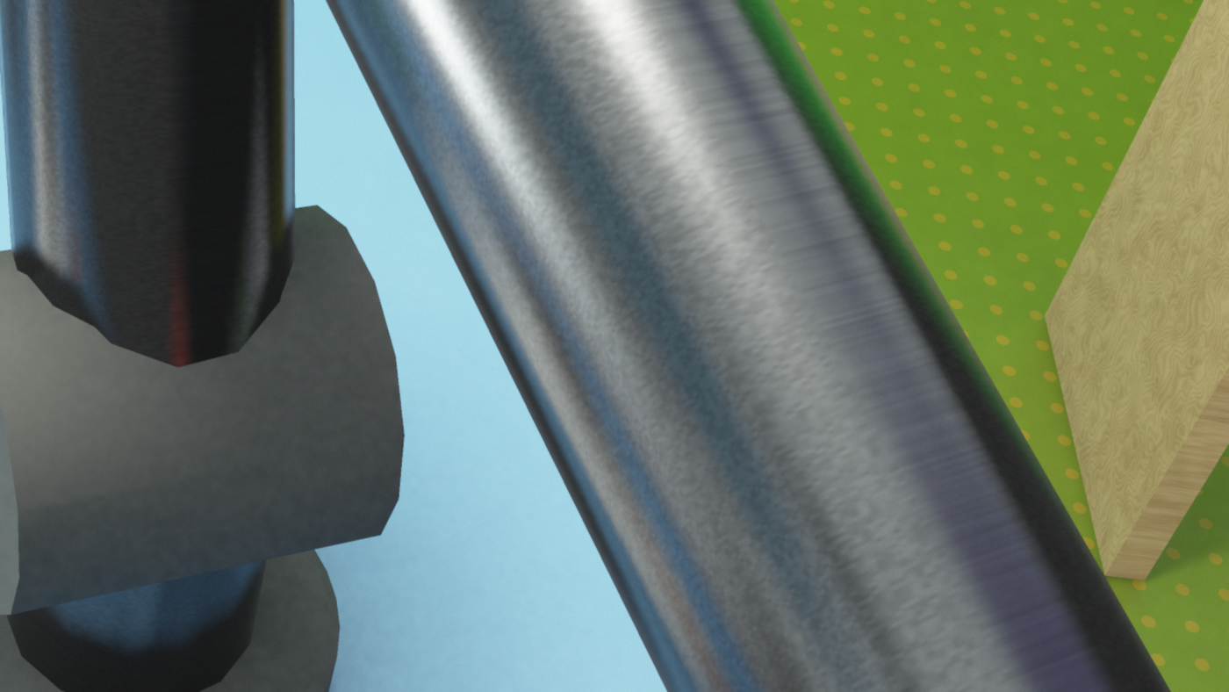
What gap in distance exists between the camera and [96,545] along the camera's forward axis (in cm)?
64.4

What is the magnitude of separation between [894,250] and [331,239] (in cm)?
29.2

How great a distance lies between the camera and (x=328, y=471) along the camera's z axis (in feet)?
2.194

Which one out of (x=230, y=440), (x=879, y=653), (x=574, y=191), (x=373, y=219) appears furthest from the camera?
(x=373, y=219)

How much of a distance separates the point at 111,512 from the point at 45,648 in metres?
0.104

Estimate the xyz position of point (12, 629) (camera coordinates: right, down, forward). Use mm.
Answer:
(-189, 89, 741)

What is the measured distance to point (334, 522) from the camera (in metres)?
0.685

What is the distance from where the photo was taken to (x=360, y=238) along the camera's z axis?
0.953 meters

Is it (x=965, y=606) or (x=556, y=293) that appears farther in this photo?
(x=556, y=293)

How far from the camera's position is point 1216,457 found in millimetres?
1910

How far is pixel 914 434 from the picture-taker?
1.310ft

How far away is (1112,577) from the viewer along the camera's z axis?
2021mm

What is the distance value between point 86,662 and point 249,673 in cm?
5.6

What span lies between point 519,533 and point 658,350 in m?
0.463

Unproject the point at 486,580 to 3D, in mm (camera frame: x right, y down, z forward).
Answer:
(-46, 84, 845)

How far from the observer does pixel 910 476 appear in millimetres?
394

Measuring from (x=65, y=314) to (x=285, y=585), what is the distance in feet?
0.556

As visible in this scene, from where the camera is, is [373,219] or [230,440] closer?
[230,440]

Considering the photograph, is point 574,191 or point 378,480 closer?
point 574,191

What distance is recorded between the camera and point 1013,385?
2.161 m

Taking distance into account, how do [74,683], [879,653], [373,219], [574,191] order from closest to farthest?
1. [879,653]
2. [574,191]
3. [74,683]
4. [373,219]

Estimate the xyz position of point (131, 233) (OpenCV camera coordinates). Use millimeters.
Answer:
(-128, -30, 626)

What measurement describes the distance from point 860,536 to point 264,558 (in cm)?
33.1
